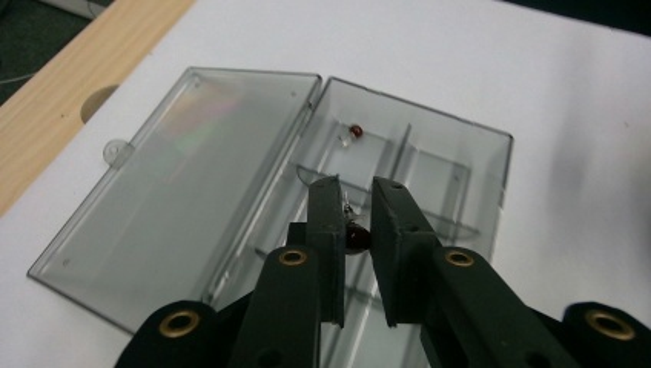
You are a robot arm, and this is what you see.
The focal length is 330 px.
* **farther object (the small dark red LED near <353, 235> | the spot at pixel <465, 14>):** the spot at pixel <465, 14>
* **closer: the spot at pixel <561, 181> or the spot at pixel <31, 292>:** the spot at pixel <31, 292>
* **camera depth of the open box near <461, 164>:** 249 mm
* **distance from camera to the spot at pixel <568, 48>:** 304 mm
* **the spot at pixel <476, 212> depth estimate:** 233 mm
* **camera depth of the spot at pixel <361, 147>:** 252 mm
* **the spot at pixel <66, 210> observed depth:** 226 mm
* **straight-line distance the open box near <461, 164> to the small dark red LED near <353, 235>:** 181 mm
